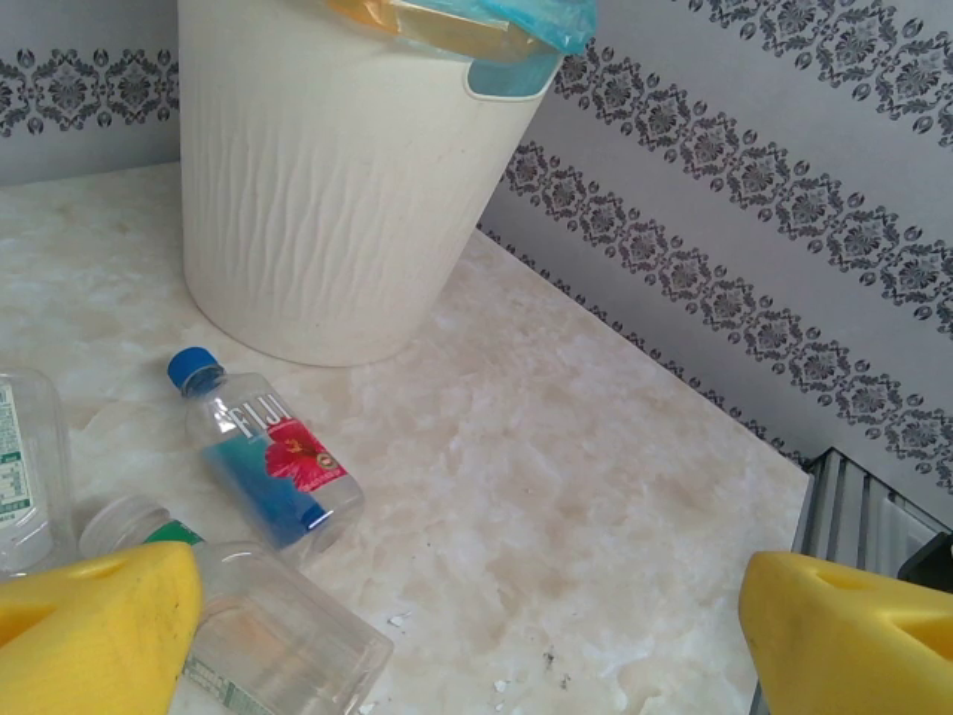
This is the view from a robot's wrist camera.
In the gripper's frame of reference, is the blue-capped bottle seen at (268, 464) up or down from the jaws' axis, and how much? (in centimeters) It's 12.8 centimeters down.
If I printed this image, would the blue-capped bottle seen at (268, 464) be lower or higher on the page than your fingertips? In the image, the blue-capped bottle seen at (268, 464) appears higher than the fingertips.
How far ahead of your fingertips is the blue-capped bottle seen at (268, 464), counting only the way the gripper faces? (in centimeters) 20.6 centimeters along the approach axis.
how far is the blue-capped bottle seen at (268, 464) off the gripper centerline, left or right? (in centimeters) Roughly 11.6 centimeters to the left.
